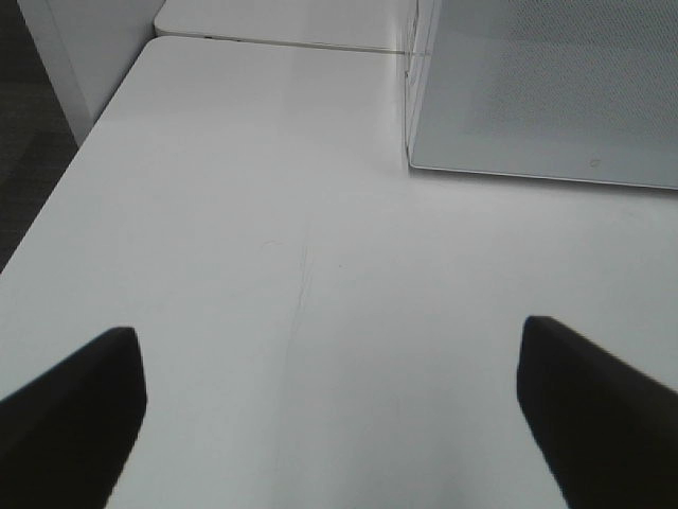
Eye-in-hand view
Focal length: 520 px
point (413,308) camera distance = 17 inches.
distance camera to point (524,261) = 19 inches.
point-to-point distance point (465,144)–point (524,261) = 5 inches.
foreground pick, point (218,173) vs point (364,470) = Point (364,470).
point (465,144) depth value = 20 inches.
